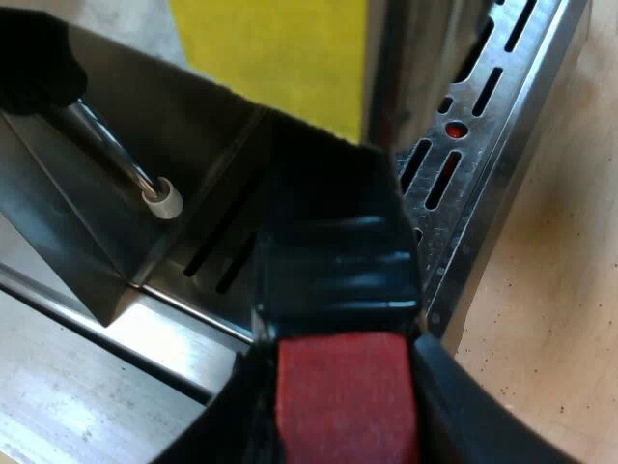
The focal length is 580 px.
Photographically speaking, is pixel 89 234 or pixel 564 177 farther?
pixel 564 177

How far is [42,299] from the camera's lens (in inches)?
9.72

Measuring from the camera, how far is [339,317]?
9.3 cm

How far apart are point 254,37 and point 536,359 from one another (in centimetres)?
26.3

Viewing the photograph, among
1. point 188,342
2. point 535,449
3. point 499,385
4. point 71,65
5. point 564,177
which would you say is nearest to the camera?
point 535,449

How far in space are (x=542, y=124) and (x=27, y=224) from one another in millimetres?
251

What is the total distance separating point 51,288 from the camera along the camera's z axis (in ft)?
0.784

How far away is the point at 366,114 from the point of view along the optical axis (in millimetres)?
71

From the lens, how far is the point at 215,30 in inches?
2.74

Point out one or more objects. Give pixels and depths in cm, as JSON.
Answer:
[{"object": "dark handle", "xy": [39, 66], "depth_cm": 14.4}]

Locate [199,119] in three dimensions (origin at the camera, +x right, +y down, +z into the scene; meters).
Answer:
(-0.049, -0.053, 0.245)

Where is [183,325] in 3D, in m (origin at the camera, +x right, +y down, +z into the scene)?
(-0.054, 0.032, 0.239)

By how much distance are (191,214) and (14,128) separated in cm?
10.5

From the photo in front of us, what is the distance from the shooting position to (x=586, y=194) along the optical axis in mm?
339

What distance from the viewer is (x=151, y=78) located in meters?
0.205

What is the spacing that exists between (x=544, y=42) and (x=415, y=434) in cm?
28.8

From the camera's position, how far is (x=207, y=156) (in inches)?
10.38

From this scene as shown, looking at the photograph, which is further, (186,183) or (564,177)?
(564,177)
